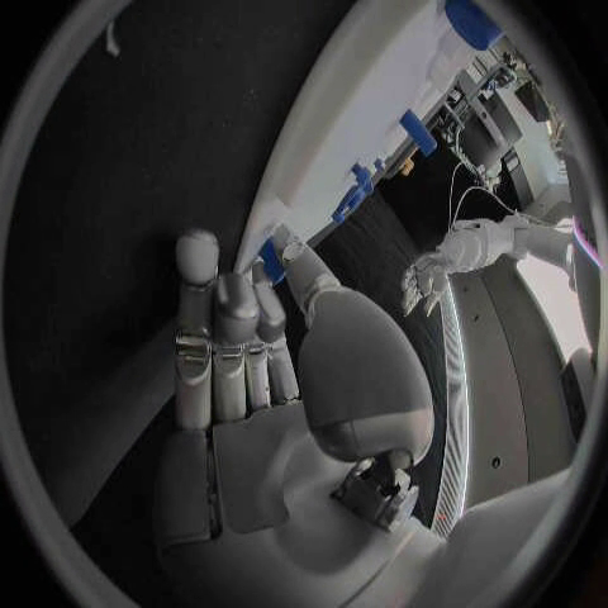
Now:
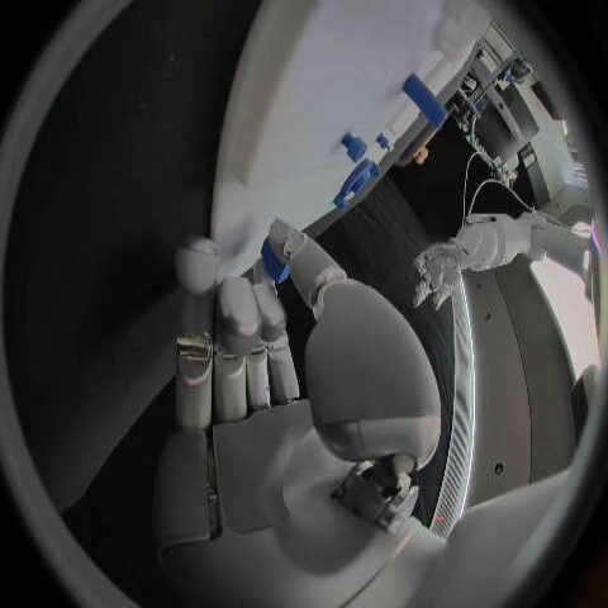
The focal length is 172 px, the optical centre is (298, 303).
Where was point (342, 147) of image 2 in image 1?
[352, 174]
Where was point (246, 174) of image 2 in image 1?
[289, 197]
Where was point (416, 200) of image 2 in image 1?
[403, 212]
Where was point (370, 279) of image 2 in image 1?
[361, 287]
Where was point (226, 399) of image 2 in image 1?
moved
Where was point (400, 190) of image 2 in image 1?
[388, 202]
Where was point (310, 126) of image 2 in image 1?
[336, 161]
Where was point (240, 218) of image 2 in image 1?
[266, 231]
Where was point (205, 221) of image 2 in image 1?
[237, 234]
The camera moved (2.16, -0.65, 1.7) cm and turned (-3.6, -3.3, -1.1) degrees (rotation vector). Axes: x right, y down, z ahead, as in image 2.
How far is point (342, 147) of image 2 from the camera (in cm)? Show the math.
In image 1: (352, 174)
Lens distortion: too large to triangulate
Depth ≈ 9.8 cm
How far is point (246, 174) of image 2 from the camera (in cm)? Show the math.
In image 1: (289, 197)
Lens distortion: too large to triangulate
Depth ≈ 5.8 cm
